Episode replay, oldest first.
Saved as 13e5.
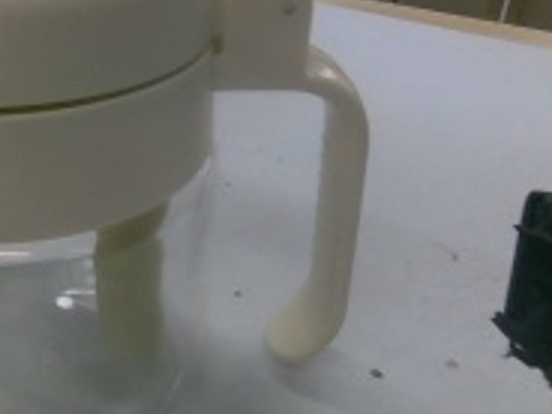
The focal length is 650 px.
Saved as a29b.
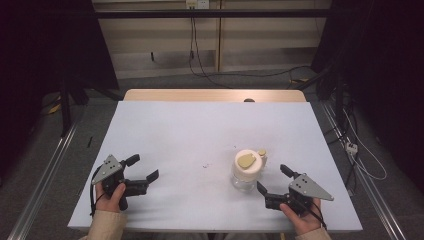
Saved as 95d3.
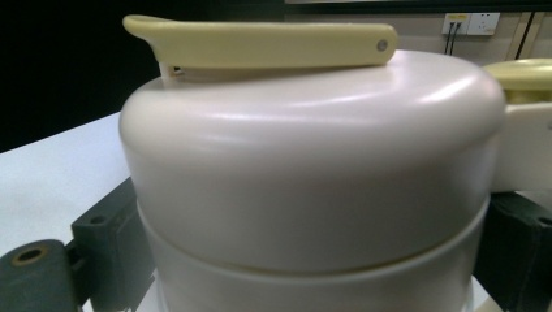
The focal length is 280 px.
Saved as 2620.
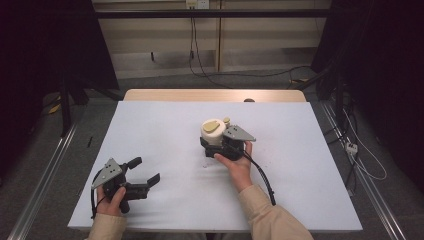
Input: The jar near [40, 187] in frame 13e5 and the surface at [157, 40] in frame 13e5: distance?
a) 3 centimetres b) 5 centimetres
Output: a) 3 centimetres
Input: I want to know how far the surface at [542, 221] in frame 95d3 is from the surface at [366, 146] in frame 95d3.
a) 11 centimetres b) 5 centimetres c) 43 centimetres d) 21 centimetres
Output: b) 5 centimetres
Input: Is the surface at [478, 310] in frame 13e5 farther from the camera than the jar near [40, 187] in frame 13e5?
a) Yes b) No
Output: a) Yes
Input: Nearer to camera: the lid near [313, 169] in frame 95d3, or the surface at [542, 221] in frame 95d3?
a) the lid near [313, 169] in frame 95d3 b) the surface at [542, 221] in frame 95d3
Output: a) the lid near [313, 169] in frame 95d3
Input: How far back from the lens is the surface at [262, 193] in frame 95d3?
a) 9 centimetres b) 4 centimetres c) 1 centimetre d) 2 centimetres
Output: b) 4 centimetres
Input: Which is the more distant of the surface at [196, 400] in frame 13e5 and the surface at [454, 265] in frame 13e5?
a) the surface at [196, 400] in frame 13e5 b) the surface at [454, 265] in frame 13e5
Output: b) the surface at [454, 265] in frame 13e5
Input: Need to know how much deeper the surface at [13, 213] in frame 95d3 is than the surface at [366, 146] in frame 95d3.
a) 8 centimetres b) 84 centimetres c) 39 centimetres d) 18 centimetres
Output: d) 18 centimetres
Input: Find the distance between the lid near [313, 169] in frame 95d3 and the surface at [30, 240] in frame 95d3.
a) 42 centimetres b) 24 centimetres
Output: b) 24 centimetres
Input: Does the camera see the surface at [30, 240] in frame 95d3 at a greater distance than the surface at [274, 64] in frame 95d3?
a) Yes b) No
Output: a) Yes
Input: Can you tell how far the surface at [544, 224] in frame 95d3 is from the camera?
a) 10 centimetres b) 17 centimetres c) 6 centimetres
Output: c) 6 centimetres
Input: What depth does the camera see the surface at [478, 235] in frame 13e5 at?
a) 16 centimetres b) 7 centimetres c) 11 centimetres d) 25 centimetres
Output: d) 25 centimetres
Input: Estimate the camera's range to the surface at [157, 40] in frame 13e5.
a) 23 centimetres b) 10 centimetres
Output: b) 10 centimetres
